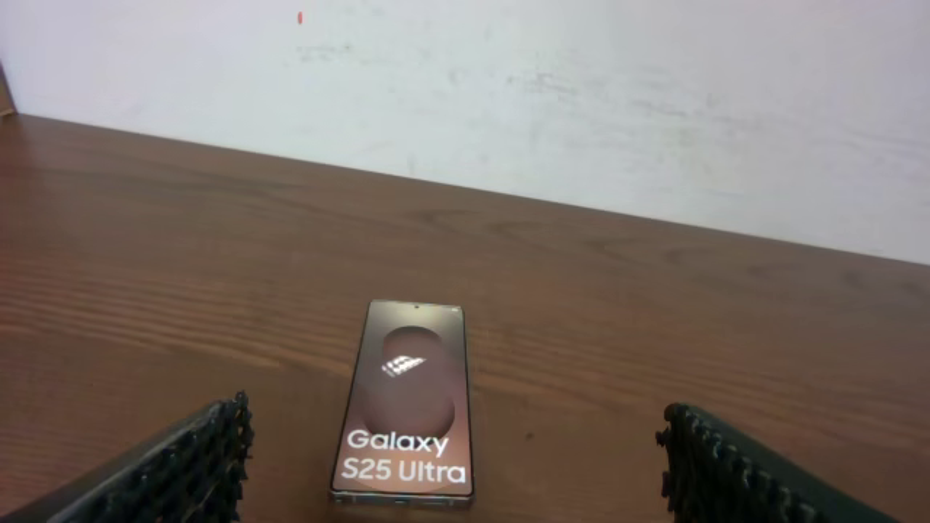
Q1. Lateral offset direction of the phone at 407,407 relative to the TCP: left or right? Tell me briefly.
A1. That's left.

